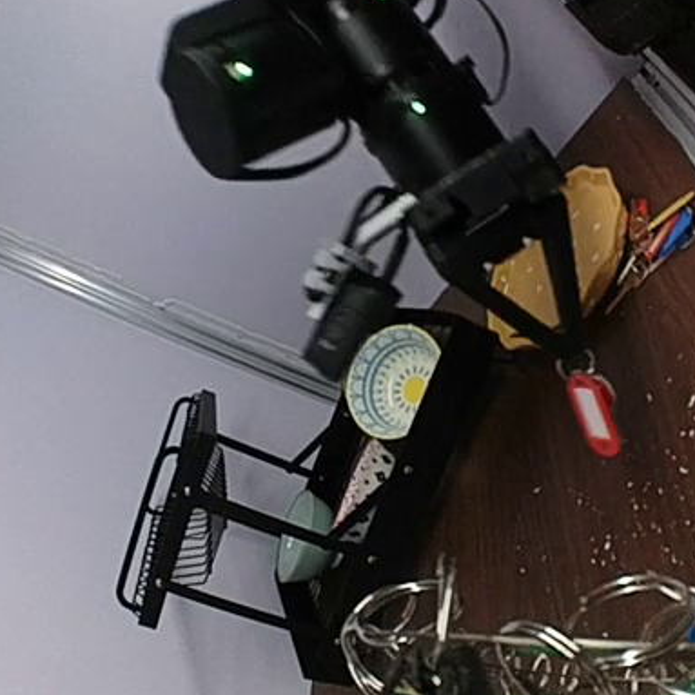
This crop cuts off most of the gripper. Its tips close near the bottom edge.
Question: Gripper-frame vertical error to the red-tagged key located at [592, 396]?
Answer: 56 millimeters down

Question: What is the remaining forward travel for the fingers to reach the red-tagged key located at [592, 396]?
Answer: 197 millimeters

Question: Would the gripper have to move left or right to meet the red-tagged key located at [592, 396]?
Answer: right

